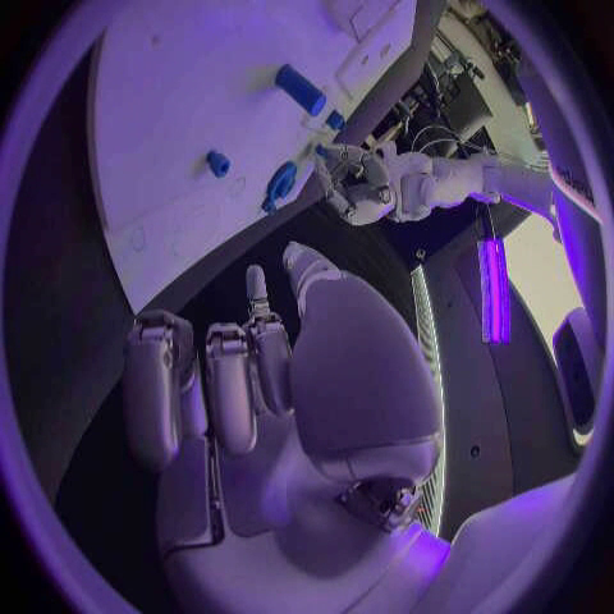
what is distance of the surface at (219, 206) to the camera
~17.2 cm.
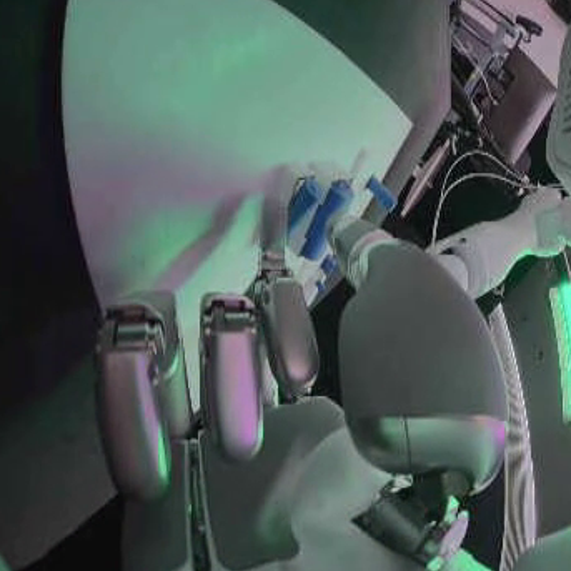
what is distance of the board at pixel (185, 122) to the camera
~7.2 cm.
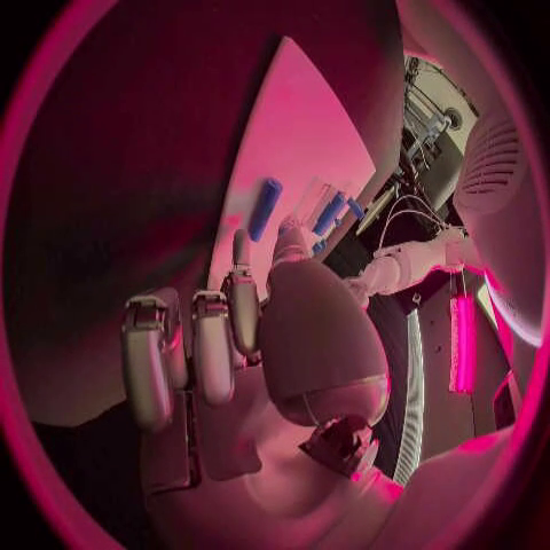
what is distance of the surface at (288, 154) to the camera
~11.1 cm.
